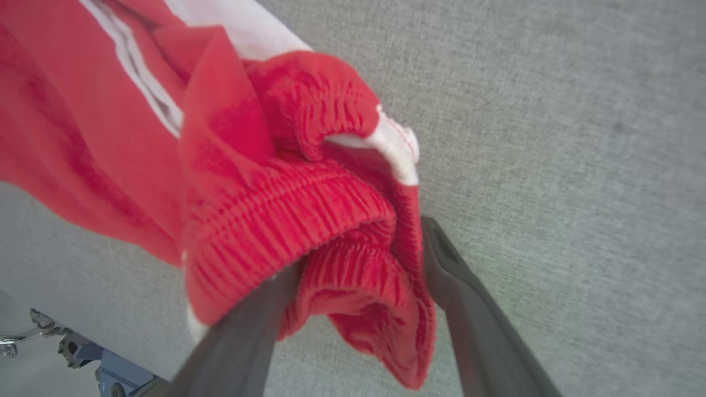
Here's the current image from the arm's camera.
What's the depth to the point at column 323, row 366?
12 centimetres
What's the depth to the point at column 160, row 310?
13 centimetres
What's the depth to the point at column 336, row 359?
12 centimetres
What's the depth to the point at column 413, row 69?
9 centimetres
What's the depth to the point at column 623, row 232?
9 centimetres
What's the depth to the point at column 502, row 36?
9 centimetres
